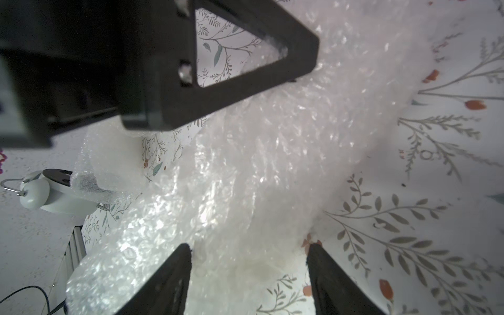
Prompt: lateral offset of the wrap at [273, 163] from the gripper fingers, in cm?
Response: 1.1 centimeters right

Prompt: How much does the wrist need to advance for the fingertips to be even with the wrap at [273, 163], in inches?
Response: 0.6 inches

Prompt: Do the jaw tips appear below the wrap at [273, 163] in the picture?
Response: yes

